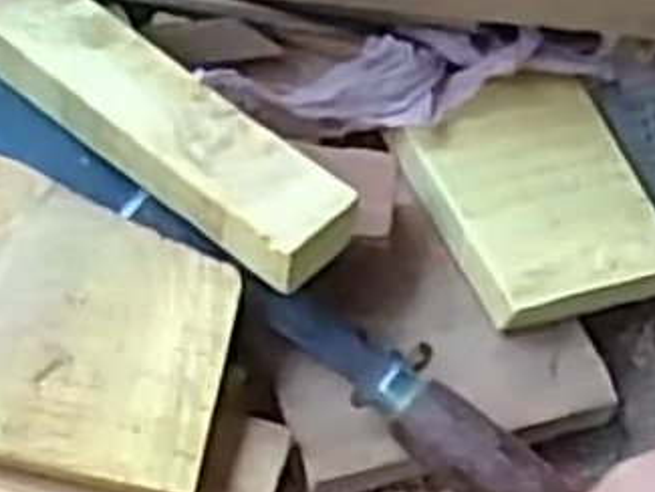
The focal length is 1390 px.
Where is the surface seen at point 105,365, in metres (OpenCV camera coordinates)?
(-0.084, 0.045, 0.523)

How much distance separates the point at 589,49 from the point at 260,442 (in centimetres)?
24.8

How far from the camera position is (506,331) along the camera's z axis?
596 mm

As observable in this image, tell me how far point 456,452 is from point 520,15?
20.3 centimetres

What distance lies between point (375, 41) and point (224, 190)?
13.0 cm

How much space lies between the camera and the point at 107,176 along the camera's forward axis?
0.573 metres

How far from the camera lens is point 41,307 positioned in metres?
0.529

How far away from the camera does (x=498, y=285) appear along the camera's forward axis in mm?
590

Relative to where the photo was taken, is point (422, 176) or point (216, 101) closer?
point (216, 101)

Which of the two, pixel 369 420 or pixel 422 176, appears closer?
pixel 369 420

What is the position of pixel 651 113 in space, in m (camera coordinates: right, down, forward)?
(0.146, -0.059, 0.654)

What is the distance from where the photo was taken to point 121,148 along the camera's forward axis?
1.823ft

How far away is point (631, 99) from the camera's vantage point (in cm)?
65.9

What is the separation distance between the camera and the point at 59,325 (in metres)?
0.527

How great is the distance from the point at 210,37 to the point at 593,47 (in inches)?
6.88

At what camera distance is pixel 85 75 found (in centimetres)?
56.3

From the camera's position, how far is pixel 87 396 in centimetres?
51.8

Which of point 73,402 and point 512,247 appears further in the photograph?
point 512,247

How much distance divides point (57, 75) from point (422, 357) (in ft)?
0.621

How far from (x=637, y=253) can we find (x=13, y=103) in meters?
0.274

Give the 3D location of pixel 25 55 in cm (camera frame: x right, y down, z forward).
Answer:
(-12.4, -7.8, 56.9)
